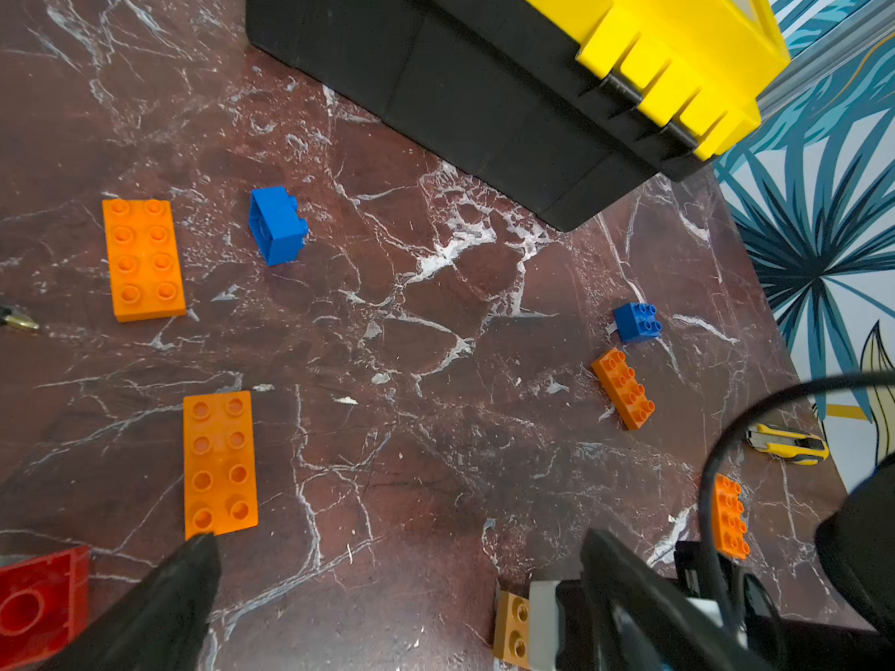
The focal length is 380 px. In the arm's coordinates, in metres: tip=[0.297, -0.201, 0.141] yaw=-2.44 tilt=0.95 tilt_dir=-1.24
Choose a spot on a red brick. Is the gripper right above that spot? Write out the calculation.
Red brick: at (20, 605)
Going straight down, the gripper lands at: (290, 524)
Error right in the image ≈ -0.101 m
Error up in the image ≈ -0.023 m
Image right, in the arm's axes = (cos(yaw), sin(yaw)) = (cos(-2.44), sin(-2.44)) = (-0.764, -0.645)
Image up, in the arm's axes = (-sin(yaw), cos(yaw)) = (0.645, -0.764)
Move = error right * image right + error up * image up = -0.101 * (-0.764, -0.645) + (-0.023) * (0.645, -0.764) = (0.062, 0.083) m
Target = tip + move = (0.297, -0.201) + (0.062, 0.083) = (0.359, -0.118) m
Distance to move = sqrt(0.062^2 + 0.083^2) = 0.104 m
Lined up (within 0.02 m)? 0.104 >= 0.02, so no
